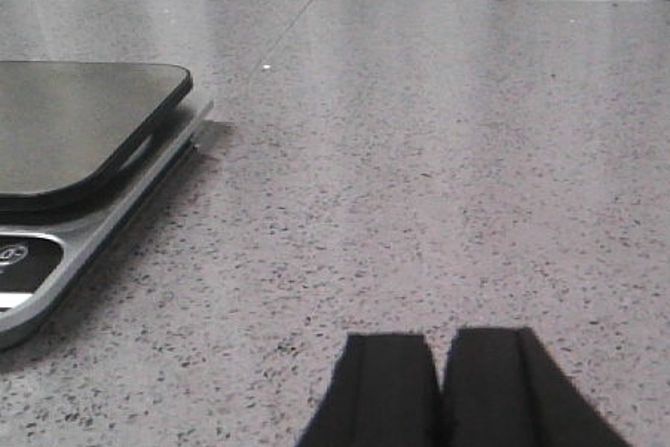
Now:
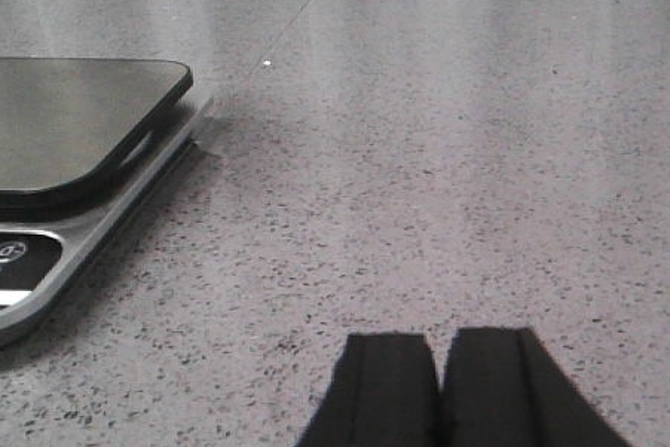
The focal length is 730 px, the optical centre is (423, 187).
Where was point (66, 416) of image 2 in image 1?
[66, 418]
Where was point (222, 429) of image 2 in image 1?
[221, 431]
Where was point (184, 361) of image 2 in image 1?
[184, 363]
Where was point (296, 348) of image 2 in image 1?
[295, 350]
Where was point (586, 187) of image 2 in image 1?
[584, 190]
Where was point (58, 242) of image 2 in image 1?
[59, 245]
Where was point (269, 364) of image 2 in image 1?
[269, 366]
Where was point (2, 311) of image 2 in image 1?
[3, 313]
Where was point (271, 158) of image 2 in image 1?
[270, 161]
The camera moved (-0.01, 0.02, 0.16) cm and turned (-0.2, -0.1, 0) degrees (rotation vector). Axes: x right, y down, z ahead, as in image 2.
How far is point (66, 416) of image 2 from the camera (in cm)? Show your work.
Match in image 1: (66, 418)
Lens distortion: small
Without the rotation = (66, 418) rotated by (0.2, 0.1, 0) degrees = (68, 415)
Shift in x = 68 - 66 = 2 px, too small to triangulate
Depth ≈ 21.3 cm
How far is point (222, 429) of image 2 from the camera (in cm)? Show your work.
Match in image 1: (221, 431)
Lens distortion: small
Without the rotation = (221, 431) rotated by (0.2, 0.1, 0) degrees = (223, 428)
Shift in x = 223 - 222 = 1 px, too small to triangulate
Depth ≈ 20.9 cm
